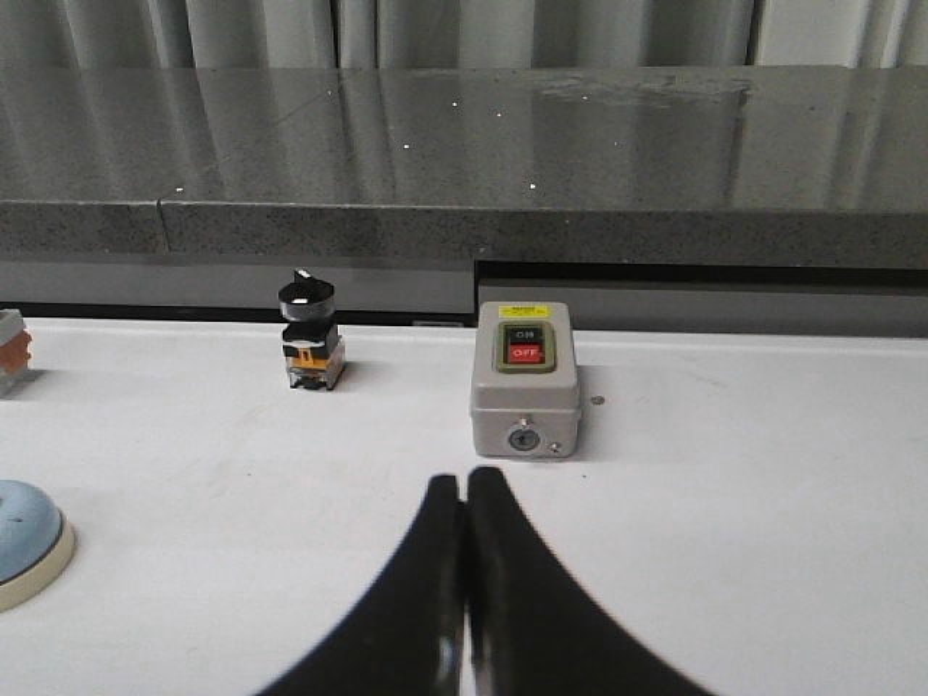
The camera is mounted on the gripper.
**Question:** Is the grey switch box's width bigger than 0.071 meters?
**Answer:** No.

